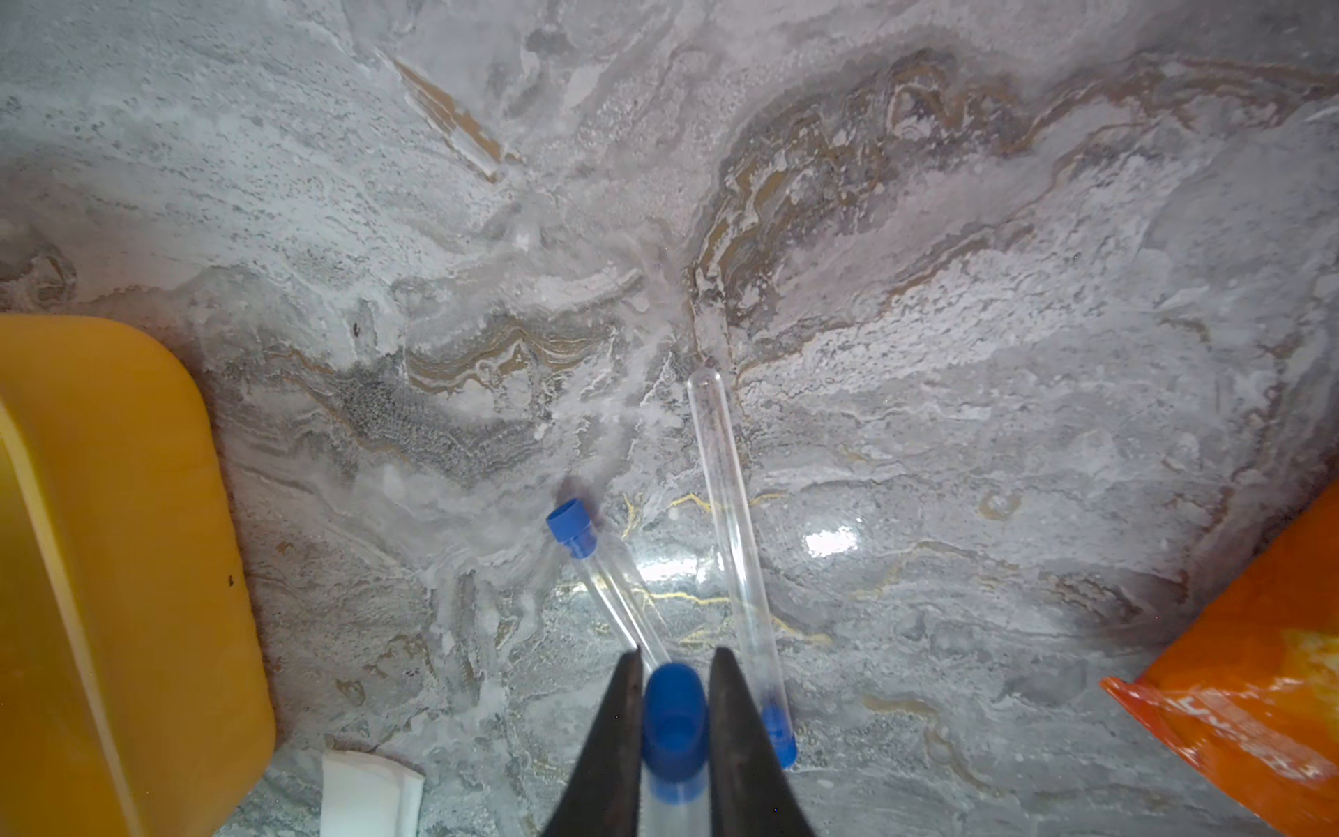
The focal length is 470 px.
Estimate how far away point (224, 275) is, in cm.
19.2
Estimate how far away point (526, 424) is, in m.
0.193
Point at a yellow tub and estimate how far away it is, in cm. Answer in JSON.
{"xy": [137, 716], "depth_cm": 16.8}
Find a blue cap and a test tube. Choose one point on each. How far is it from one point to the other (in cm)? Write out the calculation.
Blue cap: at (569, 521), depth ≈ 18.5 cm
Test tube: at (602, 559), depth ≈ 20.2 cm
Difference across the image ≈ 2.2 cm
Depth difference = 20.2 - 18.5 = 1.7 cm
Straight-line distance = √(difference across the image² + depth difference²) = √(2.2² + 1.7²) = 2.8 cm
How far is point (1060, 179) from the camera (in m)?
0.155
